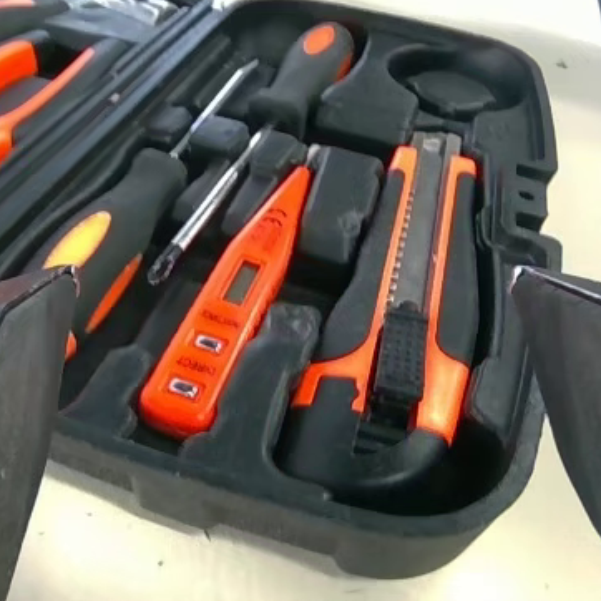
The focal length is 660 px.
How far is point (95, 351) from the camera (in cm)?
17.4
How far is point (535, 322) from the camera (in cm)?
9.7
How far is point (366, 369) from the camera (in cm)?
15.8
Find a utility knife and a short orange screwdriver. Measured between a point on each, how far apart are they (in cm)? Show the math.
Utility knife: pixel (410, 304), depth ~ 17.4 cm
Short orange screwdriver: pixel (219, 321), depth ~ 16.6 cm
Gap in the image plane ~ 5.0 cm
Depth gap = 17.4 - 16.6 = 0.8 cm
Distance = sqrt(gap in the image plane**2 + depth gap**2) = sqrt(5.0**2 + 0.8**2) = 5.1 cm
